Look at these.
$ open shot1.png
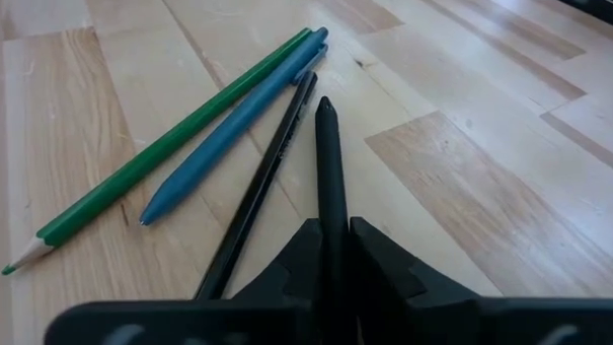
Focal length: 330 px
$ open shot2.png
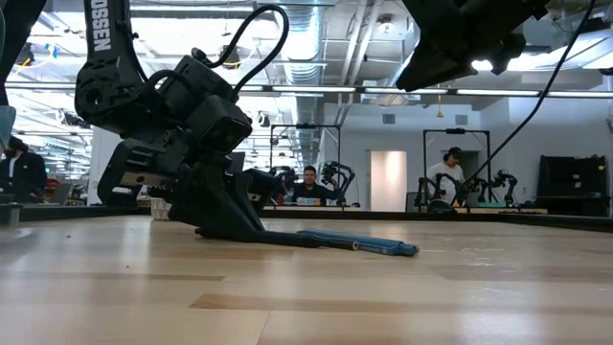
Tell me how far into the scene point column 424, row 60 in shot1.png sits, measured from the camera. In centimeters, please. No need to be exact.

18 cm

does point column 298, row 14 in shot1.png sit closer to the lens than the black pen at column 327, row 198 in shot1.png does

no

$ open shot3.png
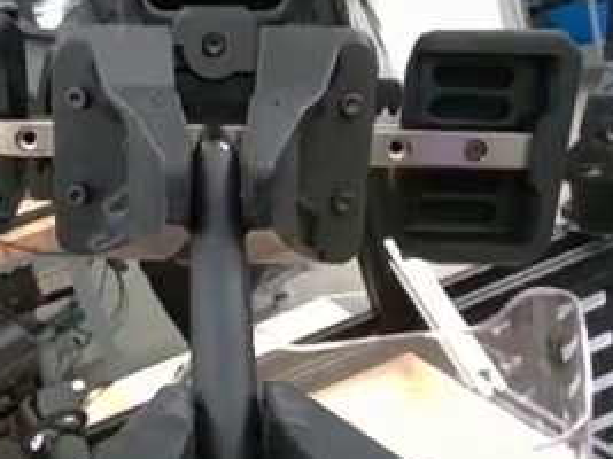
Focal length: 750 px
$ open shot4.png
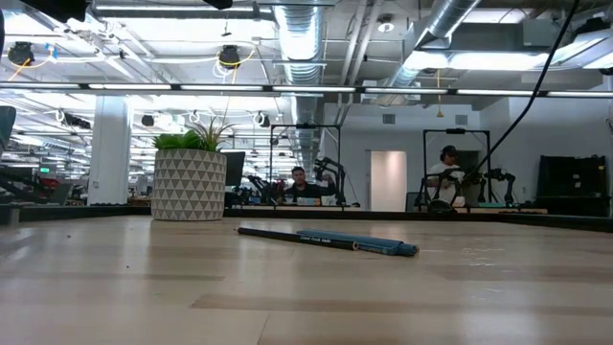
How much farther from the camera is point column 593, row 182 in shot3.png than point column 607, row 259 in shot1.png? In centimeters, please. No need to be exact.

64 cm

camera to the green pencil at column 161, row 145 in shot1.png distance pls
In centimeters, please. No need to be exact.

12 cm

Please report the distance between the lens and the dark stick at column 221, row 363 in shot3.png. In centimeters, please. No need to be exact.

11 cm

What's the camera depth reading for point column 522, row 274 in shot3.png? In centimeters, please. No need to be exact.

74 cm

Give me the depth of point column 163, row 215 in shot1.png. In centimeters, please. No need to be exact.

11 cm

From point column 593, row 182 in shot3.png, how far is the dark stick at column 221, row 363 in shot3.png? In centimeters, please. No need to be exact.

70 cm

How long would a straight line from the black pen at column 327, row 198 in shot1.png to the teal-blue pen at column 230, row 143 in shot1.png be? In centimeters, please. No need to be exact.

4 cm

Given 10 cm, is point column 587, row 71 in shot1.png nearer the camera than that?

no

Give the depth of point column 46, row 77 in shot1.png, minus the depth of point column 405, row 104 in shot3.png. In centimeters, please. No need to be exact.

-8 cm

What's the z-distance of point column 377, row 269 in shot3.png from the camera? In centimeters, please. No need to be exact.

69 cm

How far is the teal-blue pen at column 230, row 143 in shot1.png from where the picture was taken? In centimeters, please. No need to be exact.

13 cm

